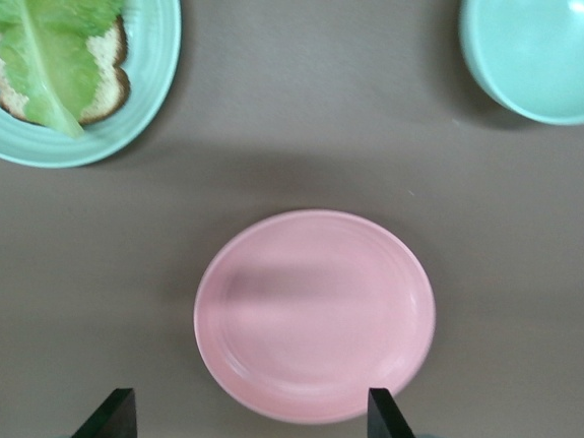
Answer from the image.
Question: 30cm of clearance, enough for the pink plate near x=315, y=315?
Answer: yep

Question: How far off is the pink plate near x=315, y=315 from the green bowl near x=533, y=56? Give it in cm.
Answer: 25.2

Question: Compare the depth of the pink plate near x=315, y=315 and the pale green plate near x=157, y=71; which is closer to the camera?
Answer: pale green plate

